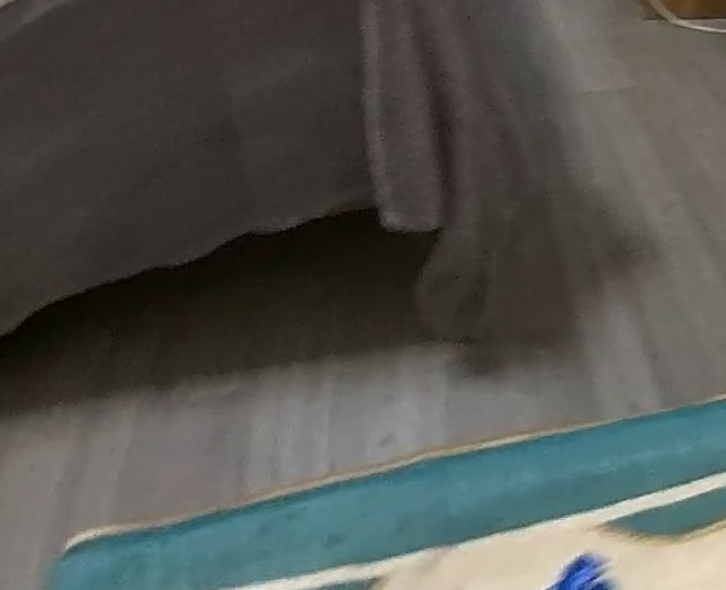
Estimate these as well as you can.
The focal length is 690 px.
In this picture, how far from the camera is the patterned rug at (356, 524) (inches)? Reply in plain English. Estimated at 13.1 inches.
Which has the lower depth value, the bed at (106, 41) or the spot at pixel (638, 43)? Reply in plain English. The nearer one is the bed at (106, 41).
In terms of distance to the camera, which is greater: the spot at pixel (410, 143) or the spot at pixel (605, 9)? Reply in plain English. The more distant is the spot at pixel (605, 9).
